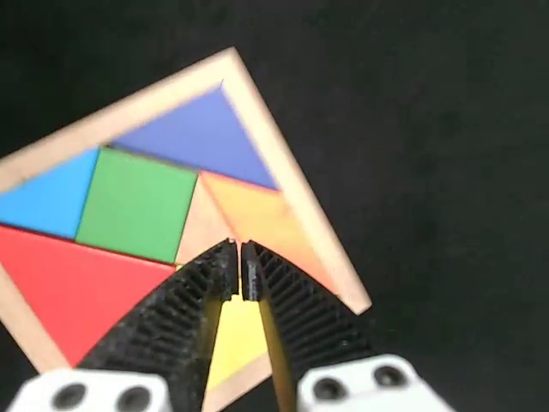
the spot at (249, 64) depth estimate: 15.9 cm
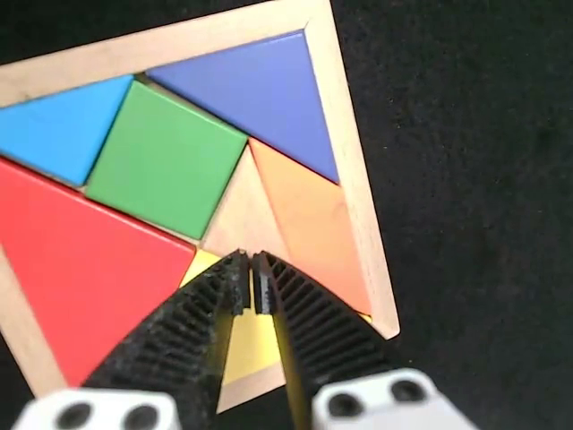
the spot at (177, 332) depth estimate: 9.5 cm
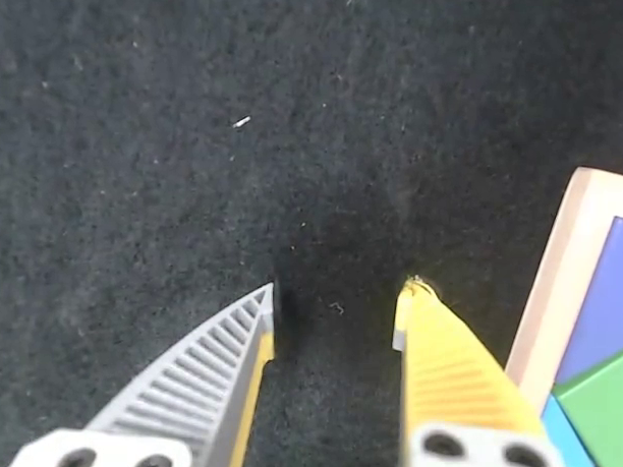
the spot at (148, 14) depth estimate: 11.0 cm
